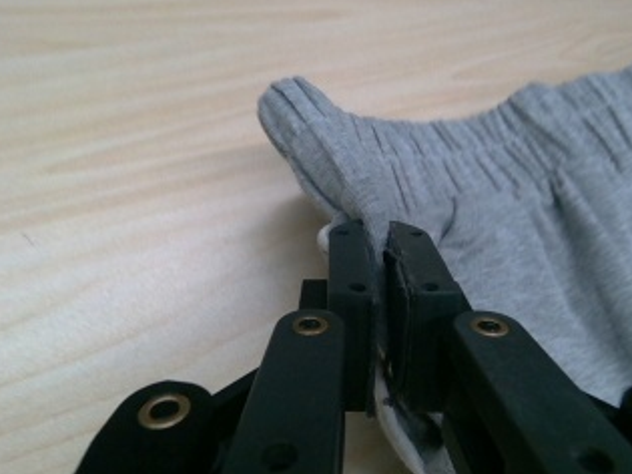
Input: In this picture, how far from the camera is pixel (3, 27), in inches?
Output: 7.5 inches or so.
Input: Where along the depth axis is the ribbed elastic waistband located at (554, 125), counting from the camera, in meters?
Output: Close to 0.190 meters.
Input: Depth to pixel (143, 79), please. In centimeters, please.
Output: 18.6 centimeters, roughly.
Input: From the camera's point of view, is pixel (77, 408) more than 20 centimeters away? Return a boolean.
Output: false
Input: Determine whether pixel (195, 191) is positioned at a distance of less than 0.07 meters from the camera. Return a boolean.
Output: false
